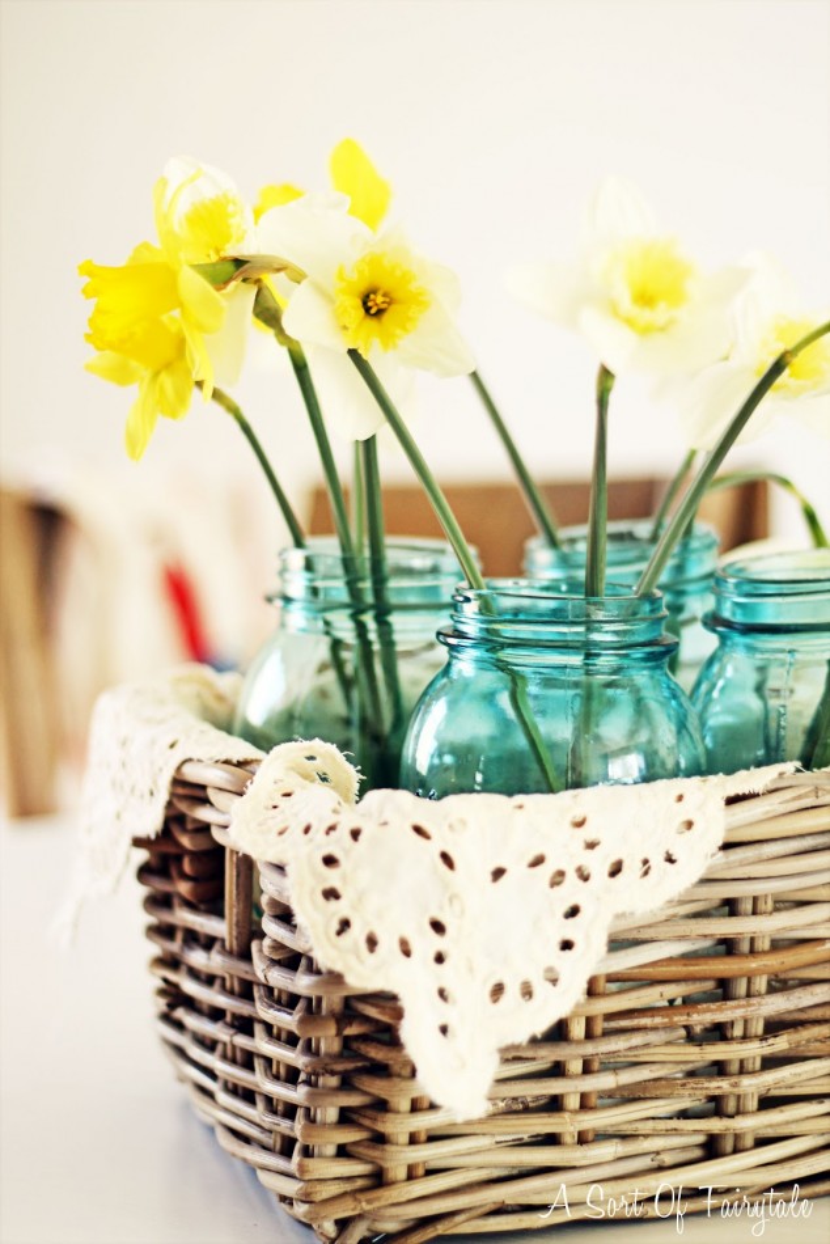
Let me know the length of the yellow daffodil at pixel (x=173, y=300). I need it in inches. Number only.
3.9

What distance separates the green flower stem at pixel (x=462, y=558) from the white eyelet lace doily at pixel (x=416, y=871)? I need it in inches. Number only.
4.9

What would you say the width of the white daffodil at pixel (x=363, y=307) is? I need it in inches. Number only.
2.9

Do you know how wide the blue mason jar at pixel (x=550, y=697) is? I need it in inches. Number only.
3.4

